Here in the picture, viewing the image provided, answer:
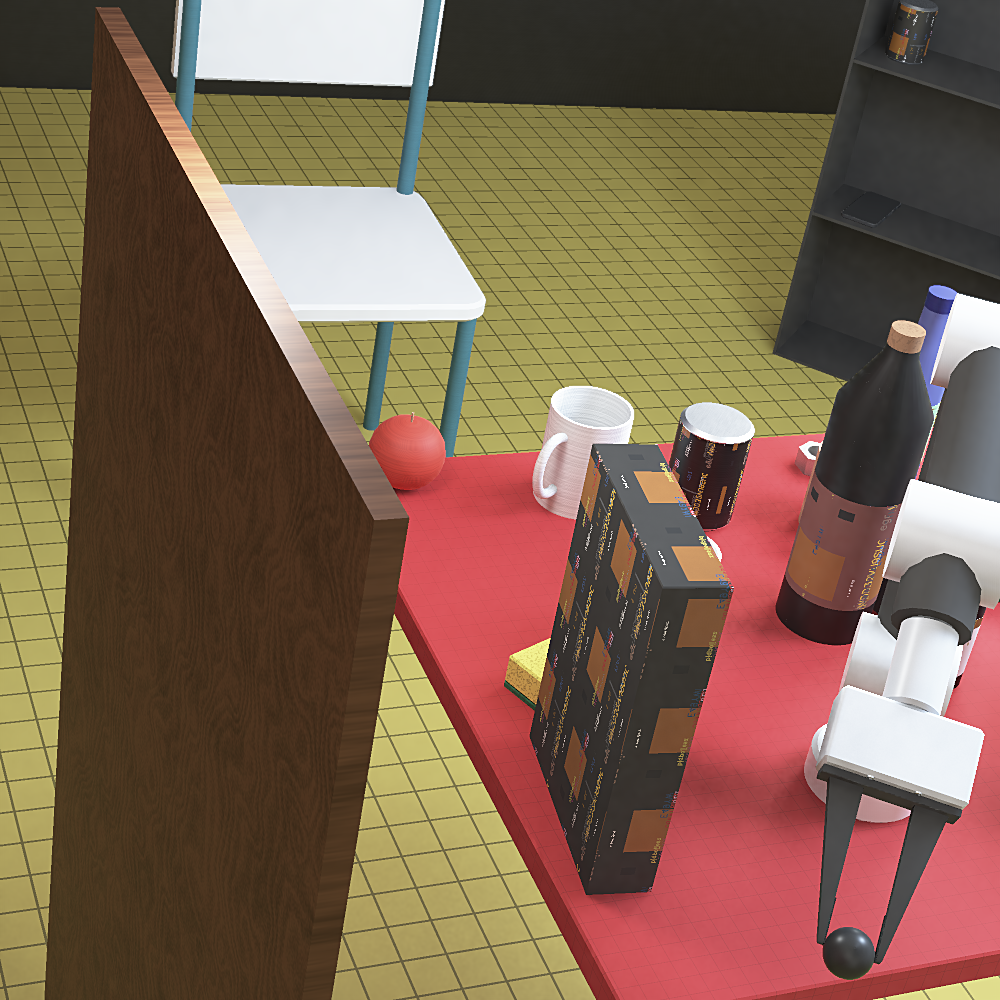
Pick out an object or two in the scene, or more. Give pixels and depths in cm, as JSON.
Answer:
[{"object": "ball", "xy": [848, 953], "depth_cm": 130.0}, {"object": "mug", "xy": [573, 441], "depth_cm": 190.8}]

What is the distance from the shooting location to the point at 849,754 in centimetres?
135.7

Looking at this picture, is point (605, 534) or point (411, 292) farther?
point (411, 292)

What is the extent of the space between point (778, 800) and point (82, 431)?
70.8cm

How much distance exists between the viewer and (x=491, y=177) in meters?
4.563

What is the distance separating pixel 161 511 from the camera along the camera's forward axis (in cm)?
153.3

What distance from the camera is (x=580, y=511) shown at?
1530mm

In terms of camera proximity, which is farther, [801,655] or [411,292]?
[411,292]

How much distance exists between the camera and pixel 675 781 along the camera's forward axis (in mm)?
1460

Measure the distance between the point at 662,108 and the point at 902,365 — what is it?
3.513m

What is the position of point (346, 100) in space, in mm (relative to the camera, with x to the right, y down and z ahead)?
(-373, -971, 4814)

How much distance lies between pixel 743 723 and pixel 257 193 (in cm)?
173.9

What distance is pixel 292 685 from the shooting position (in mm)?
1227

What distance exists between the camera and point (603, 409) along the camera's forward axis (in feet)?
6.469

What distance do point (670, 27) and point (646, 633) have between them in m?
3.837

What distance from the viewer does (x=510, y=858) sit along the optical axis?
2.657 m

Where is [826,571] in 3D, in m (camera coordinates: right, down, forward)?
(0.297, 0.065, 1.801)
